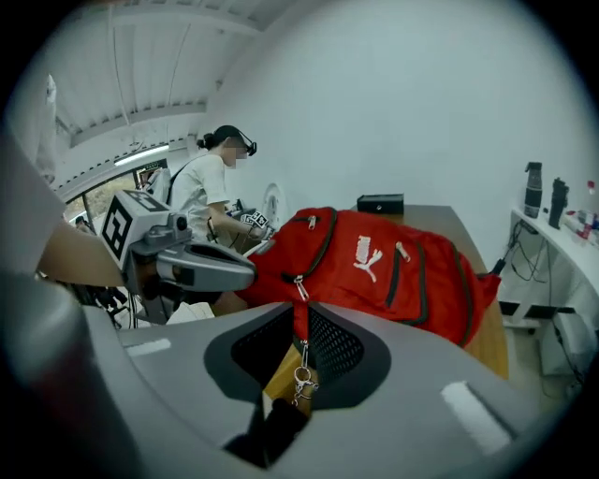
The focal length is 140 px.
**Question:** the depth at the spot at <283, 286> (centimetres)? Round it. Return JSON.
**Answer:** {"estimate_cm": 24}

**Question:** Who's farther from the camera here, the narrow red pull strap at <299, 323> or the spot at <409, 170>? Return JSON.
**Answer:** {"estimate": "spot at <409, 170>"}

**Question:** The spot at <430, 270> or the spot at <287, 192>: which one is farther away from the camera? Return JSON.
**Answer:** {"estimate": "spot at <287, 192>"}

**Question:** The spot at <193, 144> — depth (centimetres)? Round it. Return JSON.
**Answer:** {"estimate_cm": 267}

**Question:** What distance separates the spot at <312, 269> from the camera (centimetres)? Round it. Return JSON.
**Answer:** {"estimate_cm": 24}

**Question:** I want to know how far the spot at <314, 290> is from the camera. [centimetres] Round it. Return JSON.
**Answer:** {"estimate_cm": 22}

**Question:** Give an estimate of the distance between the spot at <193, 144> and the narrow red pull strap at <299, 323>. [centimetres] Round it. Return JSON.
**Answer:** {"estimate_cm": 441}

